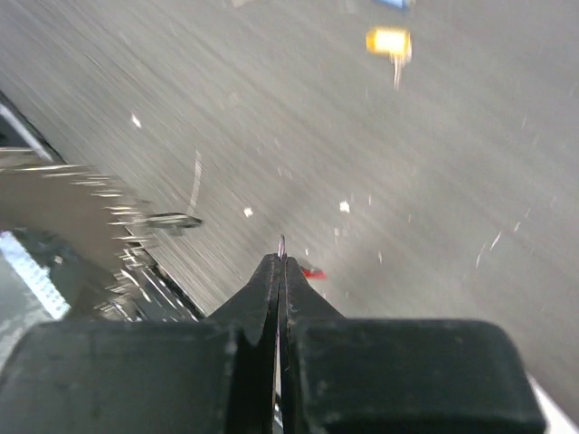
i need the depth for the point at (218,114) 0.422 meters
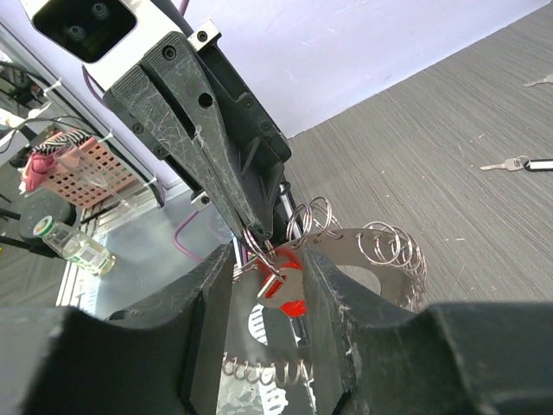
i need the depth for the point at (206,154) 0.172 meters
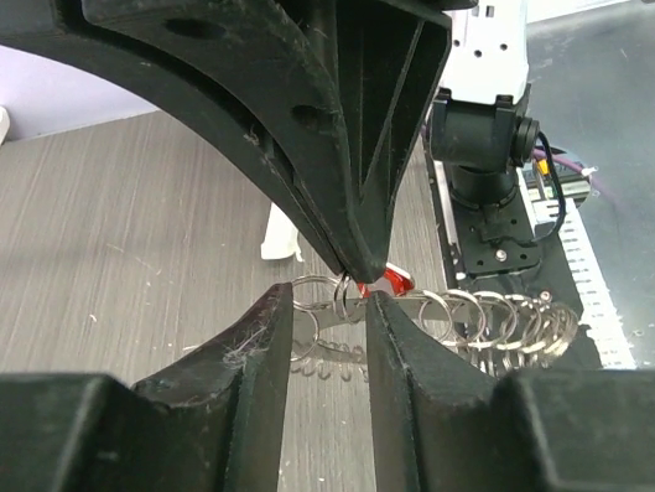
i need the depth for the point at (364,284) 0.153 meters
